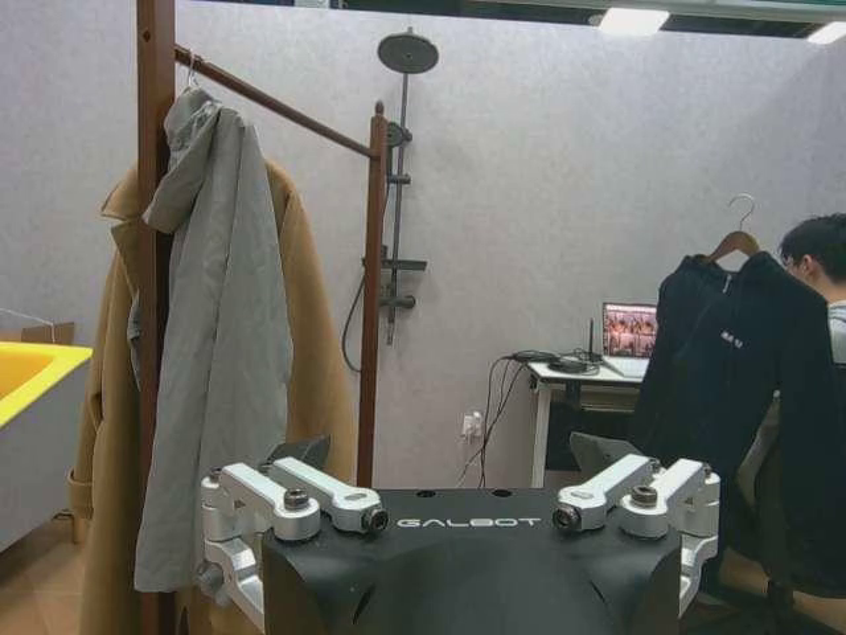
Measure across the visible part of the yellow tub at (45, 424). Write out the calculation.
True size ≈ 61.1 cm
Endpoints: (45, 344), (45, 520)
Size in pixels = 520 − 344 = 176 px
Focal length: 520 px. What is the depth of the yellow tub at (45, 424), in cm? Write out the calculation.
Distance = focal length × true size ÷ size in pixels = 520 × 61.1 ÷ 176 = 180.5 cm
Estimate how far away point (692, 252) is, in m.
2.306
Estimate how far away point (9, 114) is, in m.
2.291
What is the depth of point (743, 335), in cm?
123.4
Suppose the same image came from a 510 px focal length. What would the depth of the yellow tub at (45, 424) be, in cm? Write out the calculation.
Distance = focal length × true size ÷ size in pixels = 510 × 61.1 ÷ 176 = 177.1 cm
